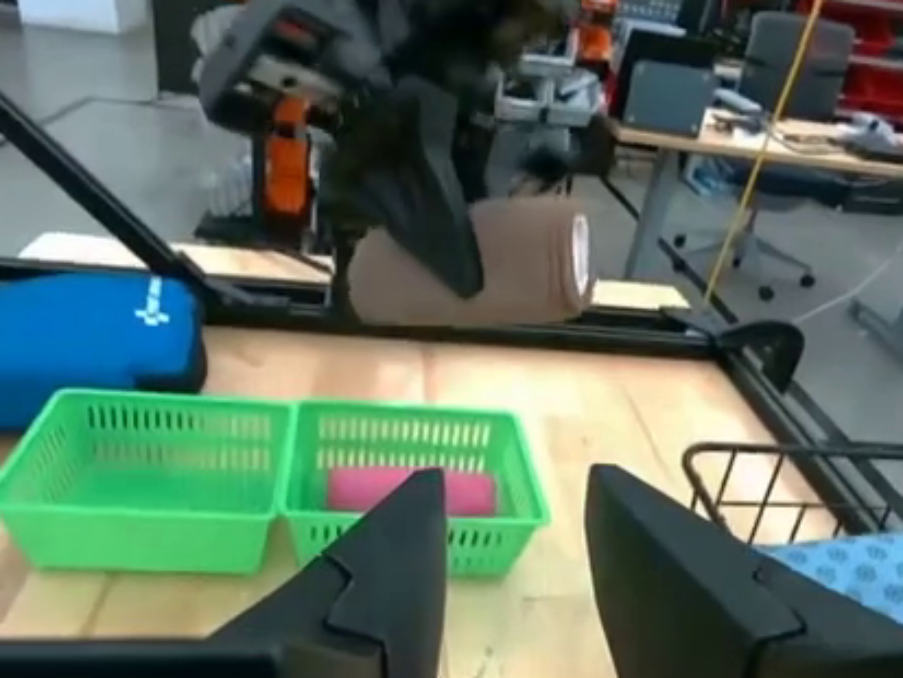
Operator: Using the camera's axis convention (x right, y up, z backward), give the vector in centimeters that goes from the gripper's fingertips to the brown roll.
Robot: (2.1, 7.1, -14.5)
